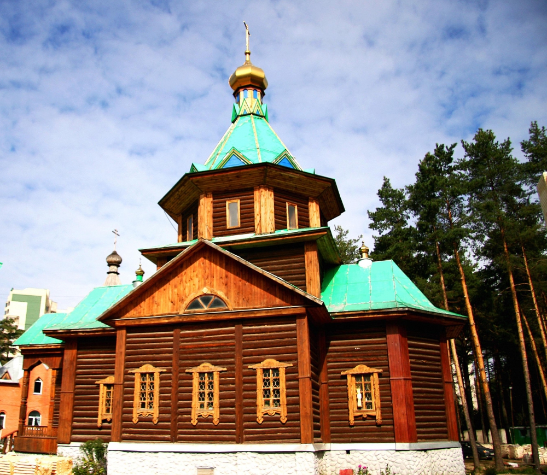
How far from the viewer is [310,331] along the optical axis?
14.7 m

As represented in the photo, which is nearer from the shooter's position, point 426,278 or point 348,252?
point 426,278

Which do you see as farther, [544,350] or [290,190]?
[544,350]

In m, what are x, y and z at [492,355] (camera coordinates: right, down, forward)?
(16.54, 8.92, 39.31)

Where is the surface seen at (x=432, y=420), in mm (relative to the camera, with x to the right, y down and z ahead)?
(4520, 5179, 14758)

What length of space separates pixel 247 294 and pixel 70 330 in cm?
682

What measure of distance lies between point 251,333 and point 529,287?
21.0 m

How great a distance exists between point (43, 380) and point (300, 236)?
85.9 feet

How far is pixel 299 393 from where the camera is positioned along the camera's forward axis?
520 inches

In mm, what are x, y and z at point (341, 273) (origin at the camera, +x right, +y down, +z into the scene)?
(2328, 1216, 17797)

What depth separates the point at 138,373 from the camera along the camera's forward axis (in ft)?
47.6

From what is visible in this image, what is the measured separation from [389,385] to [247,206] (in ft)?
23.6

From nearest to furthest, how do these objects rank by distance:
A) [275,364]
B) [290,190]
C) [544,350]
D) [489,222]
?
[275,364]
[290,190]
[489,222]
[544,350]

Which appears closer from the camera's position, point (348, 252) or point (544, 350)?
point (544, 350)

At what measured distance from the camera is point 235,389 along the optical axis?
13.6 m

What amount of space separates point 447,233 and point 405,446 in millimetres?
12836

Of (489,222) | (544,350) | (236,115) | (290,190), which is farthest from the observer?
(544,350)

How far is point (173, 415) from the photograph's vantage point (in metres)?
13.8

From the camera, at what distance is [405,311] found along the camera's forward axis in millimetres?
14641

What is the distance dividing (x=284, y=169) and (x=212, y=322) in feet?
19.2

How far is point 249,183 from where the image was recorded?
17500 mm

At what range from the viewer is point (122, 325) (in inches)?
586

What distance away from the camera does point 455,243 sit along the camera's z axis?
24875 millimetres
